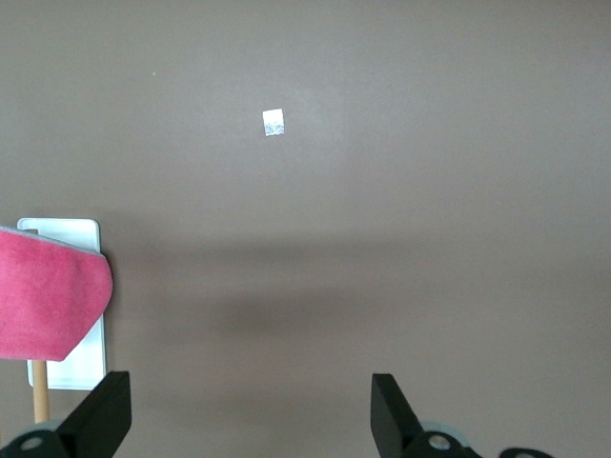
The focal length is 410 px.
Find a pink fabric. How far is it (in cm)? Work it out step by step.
Position in the image: (36, 291)
Opposite edges: (31, 358), (36, 235)
Size in pixels = √((36 - 31)² + (358 - 235)²) = 123 px
Physical size ≈ 13.5 cm
Distance from the camera = focal length × physical size / size in pixels = 410 × 13.5 / 123 = 45.0 cm
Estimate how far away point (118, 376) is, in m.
0.142
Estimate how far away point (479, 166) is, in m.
0.517
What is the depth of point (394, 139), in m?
0.515
